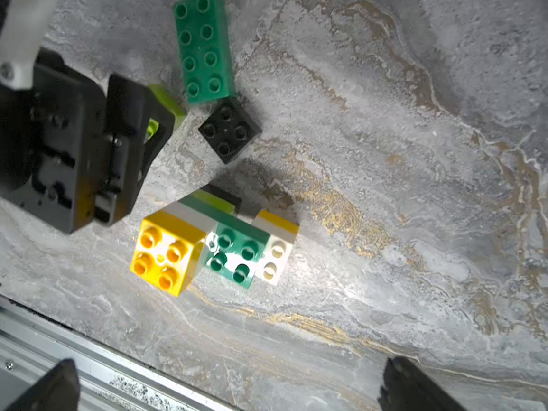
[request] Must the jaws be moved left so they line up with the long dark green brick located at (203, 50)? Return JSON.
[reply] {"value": true}
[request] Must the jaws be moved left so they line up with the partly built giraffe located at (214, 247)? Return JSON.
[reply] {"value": true}
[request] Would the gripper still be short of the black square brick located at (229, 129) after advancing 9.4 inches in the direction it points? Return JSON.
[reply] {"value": false}
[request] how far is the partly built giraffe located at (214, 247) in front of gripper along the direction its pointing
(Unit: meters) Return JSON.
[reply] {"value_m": 0.105}
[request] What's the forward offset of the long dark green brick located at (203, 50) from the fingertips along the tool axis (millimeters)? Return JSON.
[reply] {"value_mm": 177}
